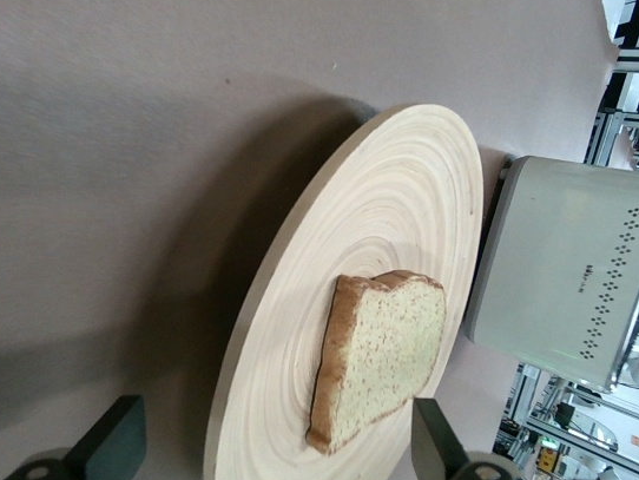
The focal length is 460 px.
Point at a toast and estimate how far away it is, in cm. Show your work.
Location: (386, 347)
Opposite edges: (365, 429), (395, 270)
Span in pixels = √((395 − 365)² + (429 − 270)²) = 162 px
True span ≈ 11.4 cm
Distance = focal length × true span / span in pixels = 460 × 11.4 / 162 = 32.4 cm
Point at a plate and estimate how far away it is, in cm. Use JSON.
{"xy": [399, 186], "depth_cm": 28.3}
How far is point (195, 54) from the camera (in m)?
0.173
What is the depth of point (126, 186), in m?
0.165
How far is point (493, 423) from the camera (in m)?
1.097
